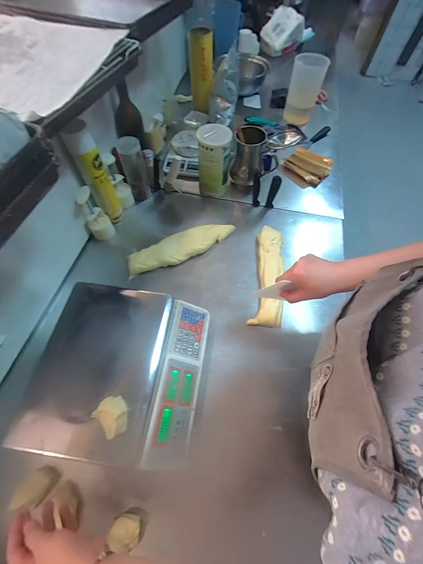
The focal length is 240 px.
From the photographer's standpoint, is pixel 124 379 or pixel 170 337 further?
pixel 170 337

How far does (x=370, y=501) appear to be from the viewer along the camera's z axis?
7.14 inches

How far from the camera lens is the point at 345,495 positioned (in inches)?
7.87

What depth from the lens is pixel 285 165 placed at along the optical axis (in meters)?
0.831

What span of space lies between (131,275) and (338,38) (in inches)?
65.91

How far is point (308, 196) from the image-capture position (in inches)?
32.70

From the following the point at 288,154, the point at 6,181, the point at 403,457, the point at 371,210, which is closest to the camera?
the point at 403,457

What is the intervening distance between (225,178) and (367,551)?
2.653 ft

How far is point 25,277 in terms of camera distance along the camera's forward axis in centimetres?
62.2

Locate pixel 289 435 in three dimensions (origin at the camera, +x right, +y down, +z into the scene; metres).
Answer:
(0.171, 0.335, 0.528)

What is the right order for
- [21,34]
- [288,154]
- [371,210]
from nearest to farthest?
[21,34] → [288,154] → [371,210]

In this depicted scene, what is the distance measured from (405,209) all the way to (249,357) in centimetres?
173.6

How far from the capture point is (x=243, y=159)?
0.741 metres

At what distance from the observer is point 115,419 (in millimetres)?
420

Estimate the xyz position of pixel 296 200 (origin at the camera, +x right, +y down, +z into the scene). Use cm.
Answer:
(28.9, -27.8, 82.7)

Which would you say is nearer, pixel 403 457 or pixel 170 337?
pixel 403 457

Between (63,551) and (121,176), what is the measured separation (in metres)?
0.784

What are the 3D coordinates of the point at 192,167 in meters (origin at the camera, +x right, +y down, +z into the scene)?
(-0.066, -0.402, 0.848)

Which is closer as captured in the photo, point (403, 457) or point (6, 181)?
point (403, 457)

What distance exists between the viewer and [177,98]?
2.772 feet

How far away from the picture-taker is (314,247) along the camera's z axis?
74.6 centimetres

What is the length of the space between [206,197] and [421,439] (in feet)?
2.639

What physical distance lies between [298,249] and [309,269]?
0.348m
